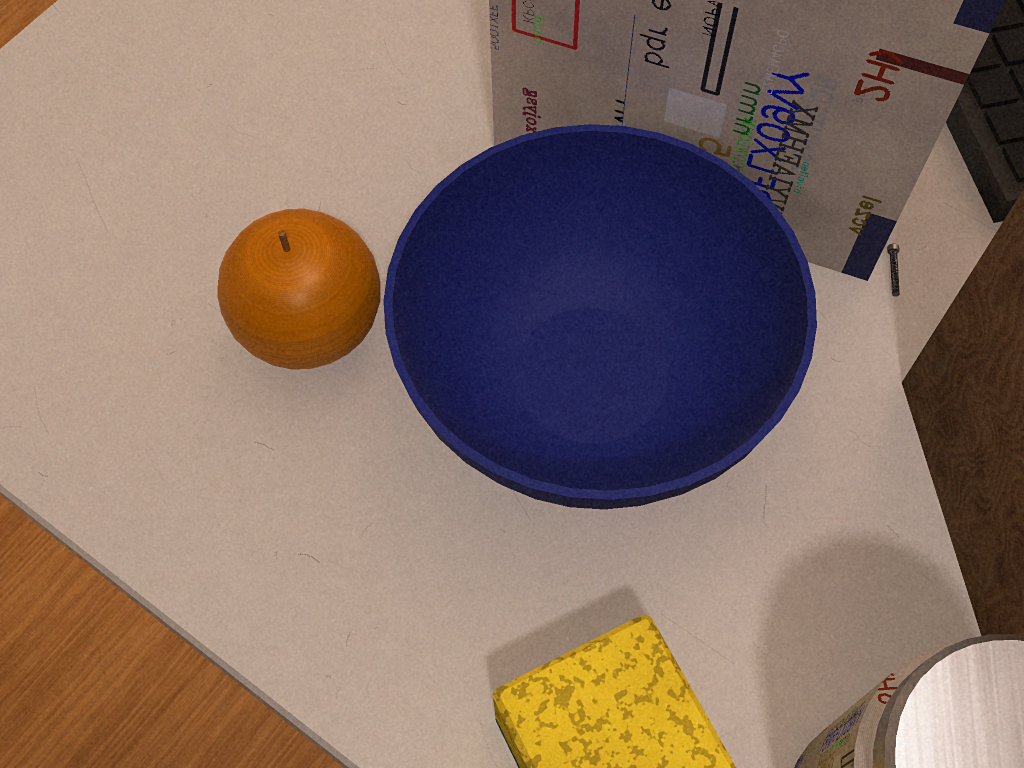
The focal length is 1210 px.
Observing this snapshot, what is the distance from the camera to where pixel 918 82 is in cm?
38.1

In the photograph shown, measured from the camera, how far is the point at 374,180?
1.654 ft

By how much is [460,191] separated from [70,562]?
0.91 m

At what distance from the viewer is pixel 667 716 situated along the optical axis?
0.37 metres

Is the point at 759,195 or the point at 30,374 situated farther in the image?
the point at 30,374

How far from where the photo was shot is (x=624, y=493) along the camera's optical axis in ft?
1.23

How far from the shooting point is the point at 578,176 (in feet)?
1.49

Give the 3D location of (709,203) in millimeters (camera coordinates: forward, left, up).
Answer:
(445, -73, 67)

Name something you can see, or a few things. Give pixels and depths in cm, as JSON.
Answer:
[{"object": "bowl", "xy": [599, 315], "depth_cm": 47.0}]

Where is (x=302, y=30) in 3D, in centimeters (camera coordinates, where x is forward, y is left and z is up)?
(54.1, 9.4, 15.9)

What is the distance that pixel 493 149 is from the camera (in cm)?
43.5

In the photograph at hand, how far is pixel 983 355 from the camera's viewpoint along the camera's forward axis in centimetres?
38.8

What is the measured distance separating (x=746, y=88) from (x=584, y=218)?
0.273ft

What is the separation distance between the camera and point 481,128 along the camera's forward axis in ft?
1.69

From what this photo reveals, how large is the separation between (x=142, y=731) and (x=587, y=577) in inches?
33.01

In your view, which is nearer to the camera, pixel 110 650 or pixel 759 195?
pixel 759 195

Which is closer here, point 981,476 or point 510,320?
point 981,476

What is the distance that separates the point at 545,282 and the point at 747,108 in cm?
10.3
